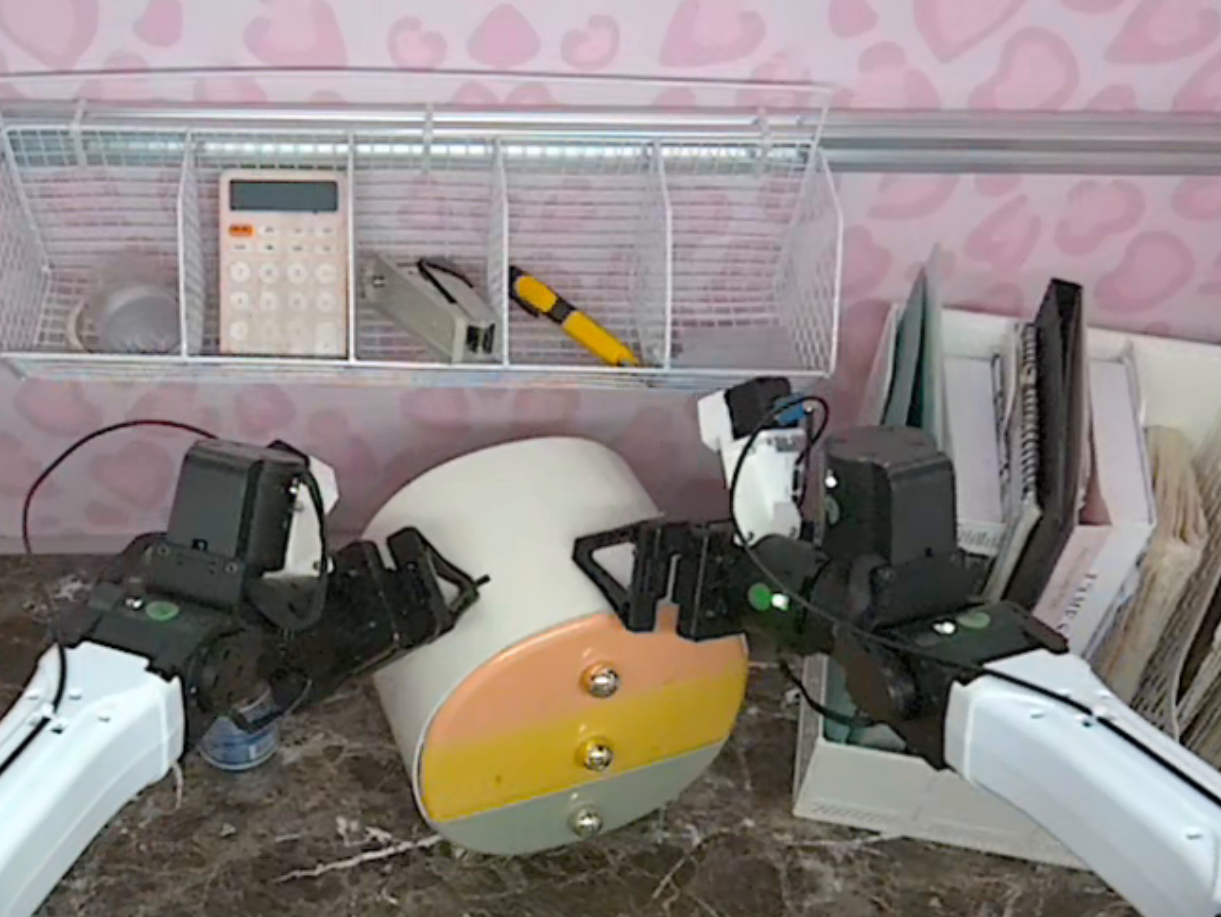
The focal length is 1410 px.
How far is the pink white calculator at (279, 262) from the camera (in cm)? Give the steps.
Actual size ≈ 12.7 cm
Edge pixels: (279, 169), (279, 356)
Size in pixels = 356 − 169 = 187 px
Distance from the camera = focal length × actual size ÷ size in pixels = 1410 × 12.7 ÷ 187 = 95.8 cm
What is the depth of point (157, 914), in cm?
100.5
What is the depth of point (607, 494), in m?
0.949
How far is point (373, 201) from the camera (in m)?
0.994
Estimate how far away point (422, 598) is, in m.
0.793
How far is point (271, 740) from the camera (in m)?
1.084
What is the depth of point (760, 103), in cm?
96.9
